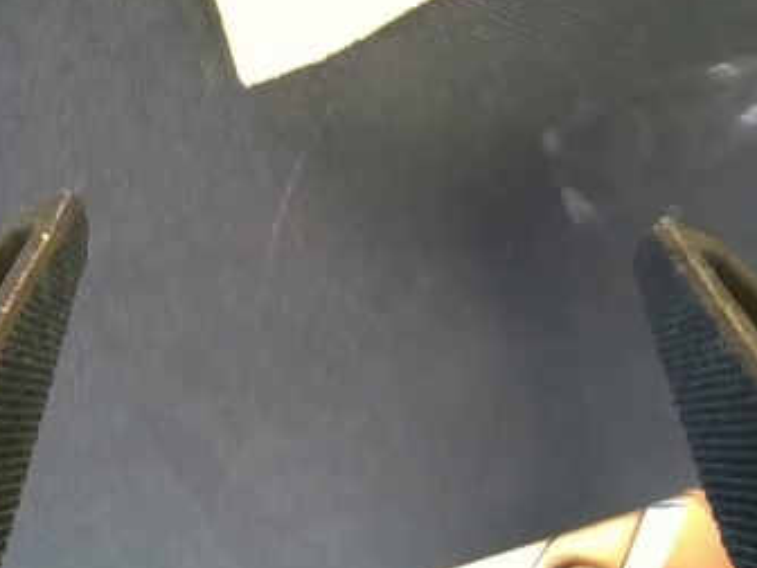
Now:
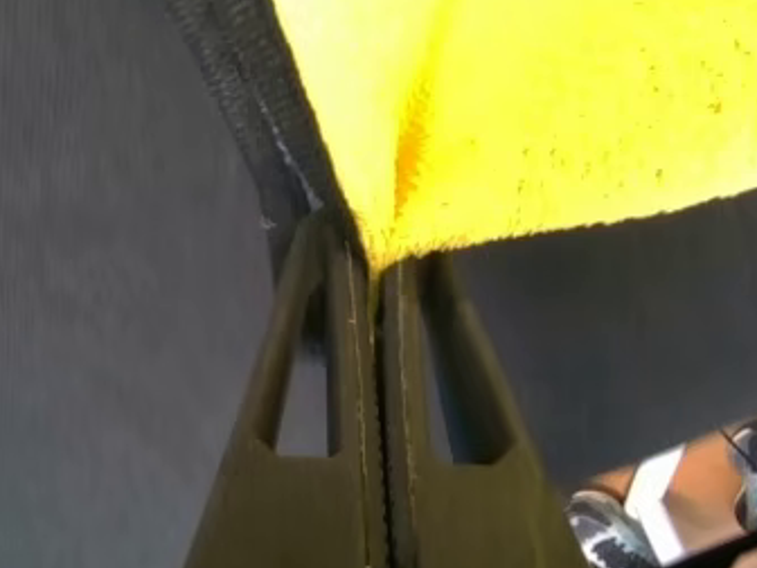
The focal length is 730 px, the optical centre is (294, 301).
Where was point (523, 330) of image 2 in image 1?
[512, 390]
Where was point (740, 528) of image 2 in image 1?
out of view
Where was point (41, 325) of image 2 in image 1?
[90, 361]
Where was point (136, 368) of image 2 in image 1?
[169, 405]
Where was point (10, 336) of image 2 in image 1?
[61, 369]
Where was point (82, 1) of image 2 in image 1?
[160, 94]
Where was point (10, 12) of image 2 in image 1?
[100, 99]
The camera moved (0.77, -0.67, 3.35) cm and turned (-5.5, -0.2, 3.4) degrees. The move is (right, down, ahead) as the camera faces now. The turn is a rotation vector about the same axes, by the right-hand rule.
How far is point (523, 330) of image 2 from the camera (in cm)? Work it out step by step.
Same point in image 1: (512, 390)
Lens distortion: small
Without the rotation = (512, 390) rotated by (5.5, 0.2, -3.4) degrees = (516, 307)
Shift in y = 307 - 330 = -23 px
Pixels from centre = 307 - 301 = 6 px
Depth = (focal length * move down - pixels from centre * move ahead) / shift = (730 * (-0.67) - 6 * 3.35) / (-23) = (-489.1 - 20.1) / (-23) = -509.2 / (-23) = 22.1 cm
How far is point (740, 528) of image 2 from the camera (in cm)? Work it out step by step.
Same point in image 1: out of view, so can't triangulate
Depth ~ 27.5 cm
